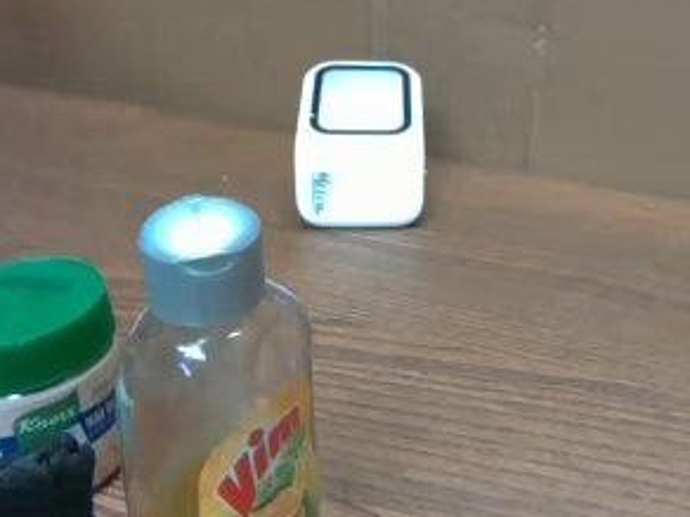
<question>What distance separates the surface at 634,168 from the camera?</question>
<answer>58.7 centimeters</answer>
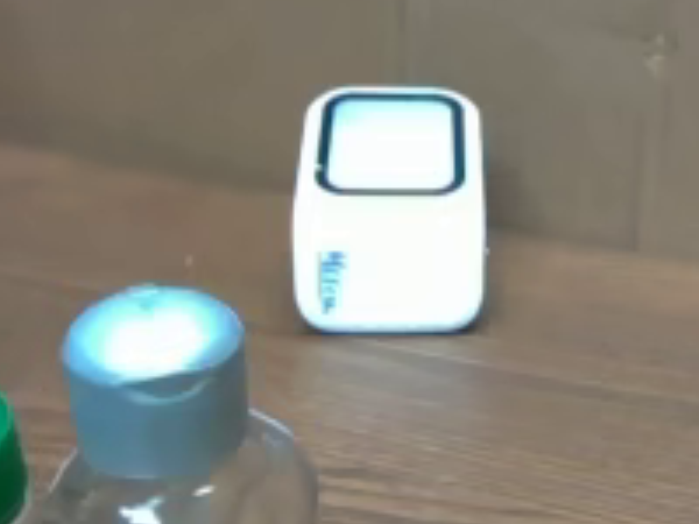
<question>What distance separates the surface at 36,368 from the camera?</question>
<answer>54.3 centimeters</answer>
